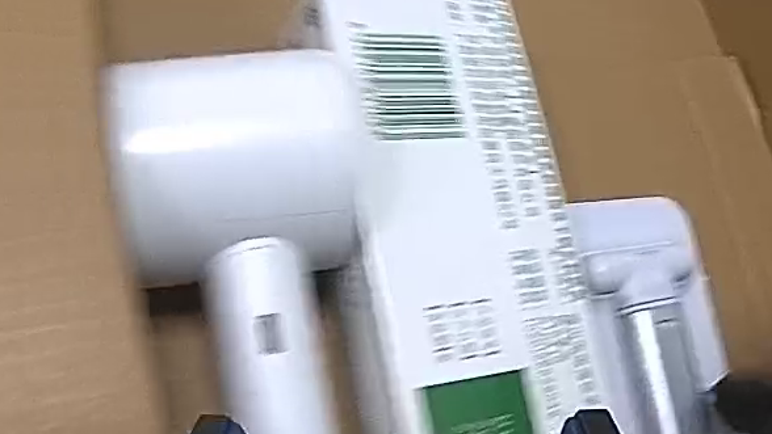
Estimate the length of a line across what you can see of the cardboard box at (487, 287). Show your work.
Physical size ≈ 6.3 cm
Edge pixels: (341, 313), (579, 272)
Size in the image = √((579 − 341)² + (313 − 272)²) = 242 px
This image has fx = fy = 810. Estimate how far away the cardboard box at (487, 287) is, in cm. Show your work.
Depth = focal length × physical size ÷ size in the image = 810 × 6.3 ÷ 242 = 21.1 cm
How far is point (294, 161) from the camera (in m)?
0.179
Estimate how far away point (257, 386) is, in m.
0.170
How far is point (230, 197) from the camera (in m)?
0.173
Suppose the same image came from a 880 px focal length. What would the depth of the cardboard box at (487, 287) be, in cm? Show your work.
Depth = focal length × physical size ÷ size in the image = 880 × 6.3 ÷ 242 = 22.9 cm
